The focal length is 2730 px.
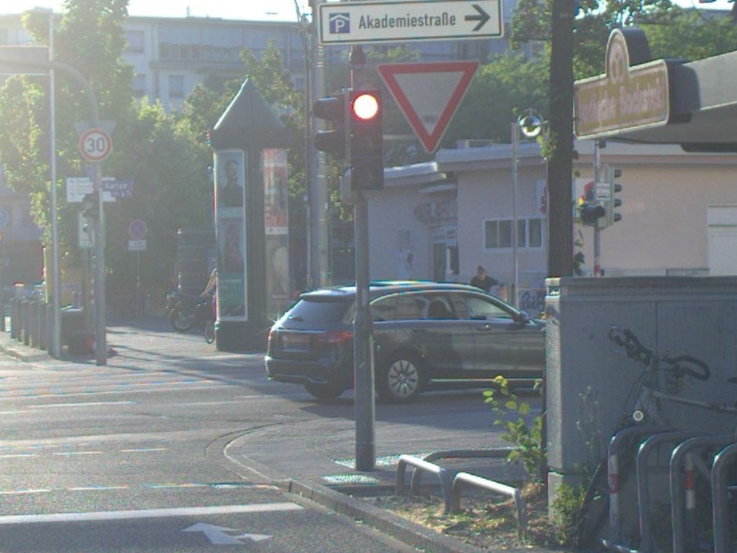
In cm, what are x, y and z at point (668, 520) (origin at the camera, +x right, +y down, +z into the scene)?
(153, 124, 1394)

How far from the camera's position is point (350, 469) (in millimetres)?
22680

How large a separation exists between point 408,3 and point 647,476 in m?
8.11

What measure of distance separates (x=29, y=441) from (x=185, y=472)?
4307 mm

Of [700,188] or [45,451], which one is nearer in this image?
[45,451]

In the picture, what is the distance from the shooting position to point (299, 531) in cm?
1739

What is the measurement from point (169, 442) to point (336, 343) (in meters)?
6.24

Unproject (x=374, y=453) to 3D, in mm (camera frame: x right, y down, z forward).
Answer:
(57, 1569, 24347)

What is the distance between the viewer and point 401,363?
32875 millimetres

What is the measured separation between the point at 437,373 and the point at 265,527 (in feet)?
51.1

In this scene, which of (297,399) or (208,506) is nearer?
(208,506)

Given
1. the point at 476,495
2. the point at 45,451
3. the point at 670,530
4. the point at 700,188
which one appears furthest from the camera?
the point at 700,188

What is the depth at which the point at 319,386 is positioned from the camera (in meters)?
32.7

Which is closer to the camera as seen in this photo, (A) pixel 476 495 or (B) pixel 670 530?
(B) pixel 670 530

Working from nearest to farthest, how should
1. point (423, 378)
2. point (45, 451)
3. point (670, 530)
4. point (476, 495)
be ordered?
point (670, 530)
point (476, 495)
point (45, 451)
point (423, 378)

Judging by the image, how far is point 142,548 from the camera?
16.1 metres

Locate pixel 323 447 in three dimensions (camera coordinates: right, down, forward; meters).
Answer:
(-0.42, 1.57, 25.28)

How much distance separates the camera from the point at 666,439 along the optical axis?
14.9 metres

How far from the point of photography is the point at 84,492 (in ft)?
67.5

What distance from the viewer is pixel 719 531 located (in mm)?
15096

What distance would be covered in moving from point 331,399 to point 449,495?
14.6 metres

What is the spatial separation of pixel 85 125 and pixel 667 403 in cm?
4467

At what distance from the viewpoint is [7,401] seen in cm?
3367
